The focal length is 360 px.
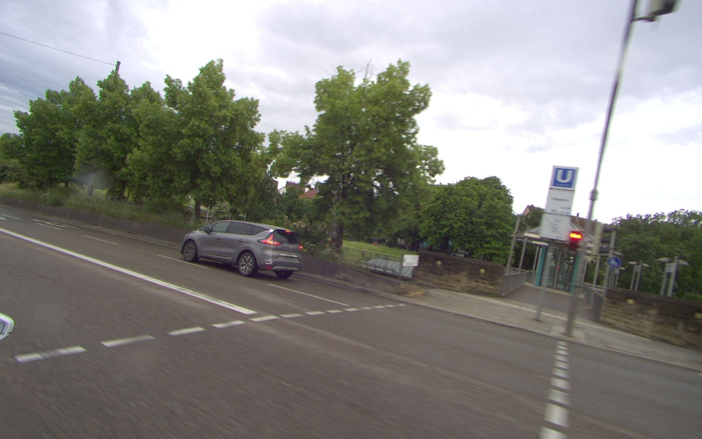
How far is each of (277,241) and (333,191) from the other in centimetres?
448

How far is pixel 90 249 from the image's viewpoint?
11.6 metres

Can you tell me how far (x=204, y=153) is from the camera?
18.5 m

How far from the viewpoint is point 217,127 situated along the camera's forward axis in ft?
68.8

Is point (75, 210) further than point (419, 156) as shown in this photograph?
Yes

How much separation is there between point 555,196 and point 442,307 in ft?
16.0

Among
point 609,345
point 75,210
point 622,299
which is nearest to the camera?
point 609,345

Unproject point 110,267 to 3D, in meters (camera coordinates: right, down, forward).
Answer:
(-5.74, 0.87, 8.55)

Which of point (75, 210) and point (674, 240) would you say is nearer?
point (75, 210)

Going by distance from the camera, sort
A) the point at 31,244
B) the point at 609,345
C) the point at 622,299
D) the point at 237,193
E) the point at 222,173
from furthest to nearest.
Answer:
the point at 237,193, the point at 222,173, the point at 622,299, the point at 31,244, the point at 609,345

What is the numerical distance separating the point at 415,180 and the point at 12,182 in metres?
49.4

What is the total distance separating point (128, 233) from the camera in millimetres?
21556

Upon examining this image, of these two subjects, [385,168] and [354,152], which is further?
[385,168]

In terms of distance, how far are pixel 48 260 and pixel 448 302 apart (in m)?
11.2

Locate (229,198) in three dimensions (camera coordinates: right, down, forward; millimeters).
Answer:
(-7228, -1744, 21228)

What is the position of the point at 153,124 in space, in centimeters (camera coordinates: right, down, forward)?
(-985, -499, 1786)

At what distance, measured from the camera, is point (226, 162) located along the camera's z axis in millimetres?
18896

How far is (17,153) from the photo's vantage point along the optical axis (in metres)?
30.1

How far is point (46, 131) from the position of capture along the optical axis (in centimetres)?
2884

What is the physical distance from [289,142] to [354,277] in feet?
18.4

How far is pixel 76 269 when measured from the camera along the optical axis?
779 centimetres

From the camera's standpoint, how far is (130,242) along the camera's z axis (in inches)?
704

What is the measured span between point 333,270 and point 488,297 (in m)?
6.72
